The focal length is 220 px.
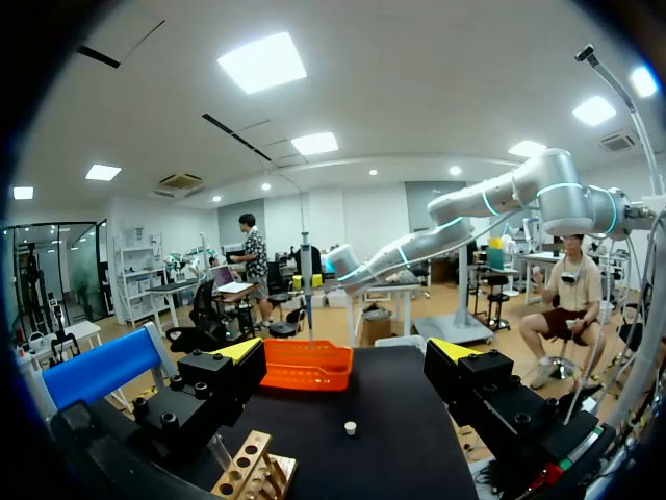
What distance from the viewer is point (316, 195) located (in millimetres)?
5107

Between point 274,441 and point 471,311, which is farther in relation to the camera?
point 471,311

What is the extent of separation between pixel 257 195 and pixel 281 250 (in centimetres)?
155.8

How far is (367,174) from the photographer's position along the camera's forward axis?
14.500 feet

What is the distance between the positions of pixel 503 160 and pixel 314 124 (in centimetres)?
377.0

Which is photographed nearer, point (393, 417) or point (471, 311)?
point (393, 417)

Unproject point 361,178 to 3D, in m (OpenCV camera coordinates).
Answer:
(0.403, -1.822, 4.692)

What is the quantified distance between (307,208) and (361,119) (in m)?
3.37

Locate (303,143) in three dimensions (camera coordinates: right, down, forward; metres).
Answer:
(-0.567, -1.650, 2.769)

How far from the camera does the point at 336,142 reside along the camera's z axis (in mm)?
2968

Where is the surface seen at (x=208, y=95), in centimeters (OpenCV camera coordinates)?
(-123.3, -150.9, 130.1)

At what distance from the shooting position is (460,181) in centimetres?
499.5

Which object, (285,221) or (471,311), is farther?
(285,221)

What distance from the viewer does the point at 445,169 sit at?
158.02 inches

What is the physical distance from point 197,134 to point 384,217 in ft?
14.16

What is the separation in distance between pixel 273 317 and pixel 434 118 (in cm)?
368.3

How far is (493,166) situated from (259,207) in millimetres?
5764

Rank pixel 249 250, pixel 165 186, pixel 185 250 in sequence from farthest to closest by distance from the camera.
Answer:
pixel 185 250 > pixel 165 186 > pixel 249 250

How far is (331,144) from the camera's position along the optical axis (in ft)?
9.63

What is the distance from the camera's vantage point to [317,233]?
16.916 feet

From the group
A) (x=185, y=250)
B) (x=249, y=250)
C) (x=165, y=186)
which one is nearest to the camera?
(x=249, y=250)

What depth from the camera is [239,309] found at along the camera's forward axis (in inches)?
100.27

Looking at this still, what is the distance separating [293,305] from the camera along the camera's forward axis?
12.506 ft
